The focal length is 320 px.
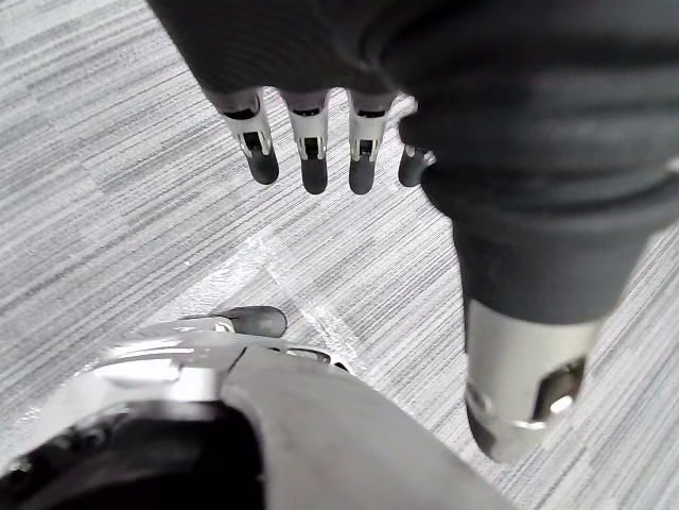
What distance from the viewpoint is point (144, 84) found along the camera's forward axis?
21.03 inches

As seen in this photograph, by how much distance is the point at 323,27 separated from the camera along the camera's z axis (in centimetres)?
6.6

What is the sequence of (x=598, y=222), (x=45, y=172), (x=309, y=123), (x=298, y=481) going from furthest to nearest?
(x=45, y=172)
(x=309, y=123)
(x=298, y=481)
(x=598, y=222)

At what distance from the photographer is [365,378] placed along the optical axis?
575 mm

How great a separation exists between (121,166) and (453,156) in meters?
0.610

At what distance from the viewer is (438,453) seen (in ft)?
0.351

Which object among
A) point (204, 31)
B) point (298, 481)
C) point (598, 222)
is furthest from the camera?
point (298, 481)

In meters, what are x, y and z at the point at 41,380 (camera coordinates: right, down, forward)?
(-0.440, 0.166, 0.458)

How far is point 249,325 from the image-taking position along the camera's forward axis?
512 millimetres

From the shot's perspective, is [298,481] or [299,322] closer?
[298,481]

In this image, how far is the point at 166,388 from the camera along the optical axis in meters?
0.165

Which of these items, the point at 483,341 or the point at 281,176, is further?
the point at 281,176

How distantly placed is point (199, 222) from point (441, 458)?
528mm

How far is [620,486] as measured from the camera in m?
0.683

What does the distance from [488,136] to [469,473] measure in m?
0.102

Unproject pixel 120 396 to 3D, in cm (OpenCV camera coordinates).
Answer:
(-12.1, 7.0, 17.1)

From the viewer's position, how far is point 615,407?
69.8cm

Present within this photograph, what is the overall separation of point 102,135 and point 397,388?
2.128ft

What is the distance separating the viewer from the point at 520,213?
2.16 inches

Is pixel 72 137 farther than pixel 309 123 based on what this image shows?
Yes

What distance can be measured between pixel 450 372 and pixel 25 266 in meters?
0.712

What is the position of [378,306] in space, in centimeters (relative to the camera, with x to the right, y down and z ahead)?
(5.5, 7.7, 59.5)
